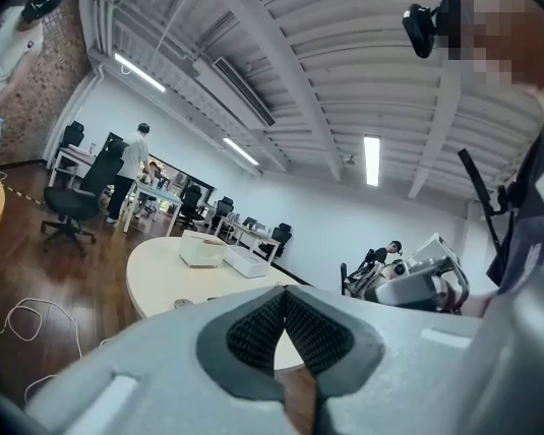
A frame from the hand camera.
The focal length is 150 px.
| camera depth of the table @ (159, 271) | 0.49 metres. |
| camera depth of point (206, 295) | 0.50 metres. |
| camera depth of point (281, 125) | 2.88 metres. |
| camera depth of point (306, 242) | 3.66 metres. |
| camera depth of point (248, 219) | 3.27 metres. |
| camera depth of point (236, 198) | 5.53 metres. |
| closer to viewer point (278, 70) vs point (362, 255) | Point (278, 70). |
